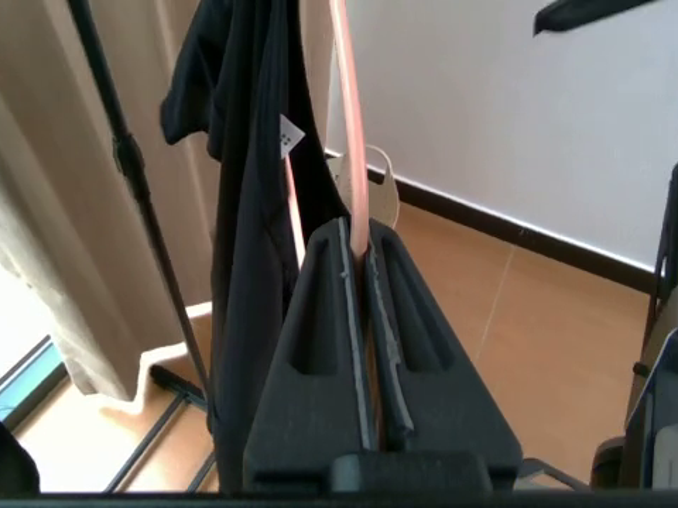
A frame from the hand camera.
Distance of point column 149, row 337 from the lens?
Close to 1.212m.
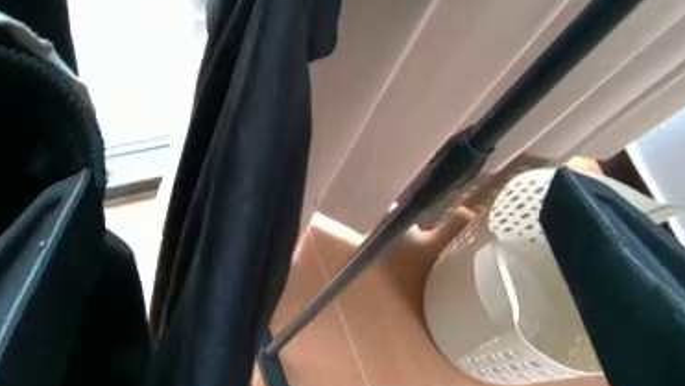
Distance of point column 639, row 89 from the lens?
Close to 1.025m.
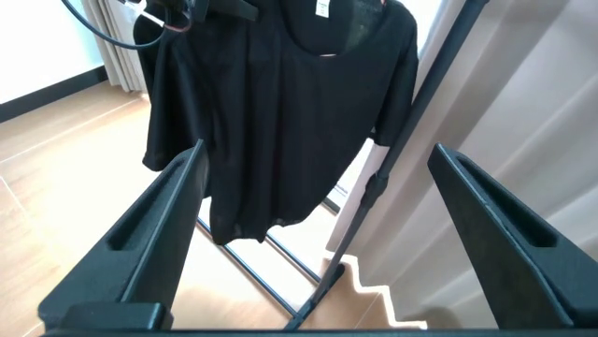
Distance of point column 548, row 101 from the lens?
Close to 0.462m.
